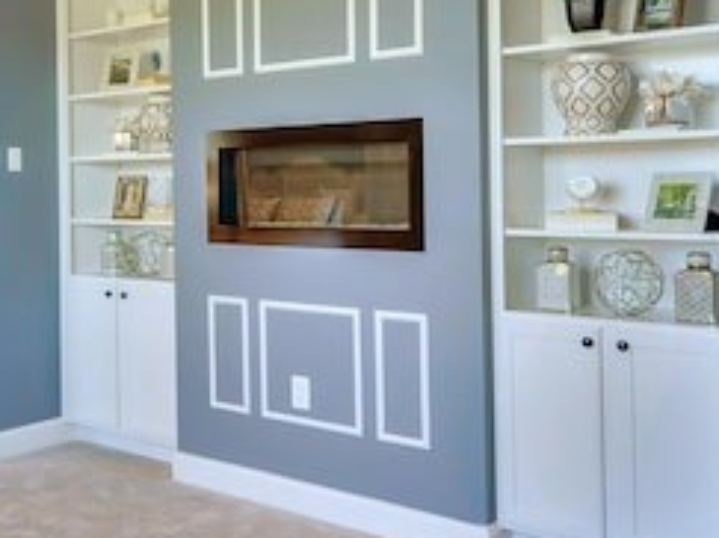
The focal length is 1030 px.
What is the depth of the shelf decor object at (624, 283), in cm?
338.9
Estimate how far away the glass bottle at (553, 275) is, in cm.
349.4
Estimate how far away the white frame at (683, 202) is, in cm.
333.6
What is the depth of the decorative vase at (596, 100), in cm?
337.5
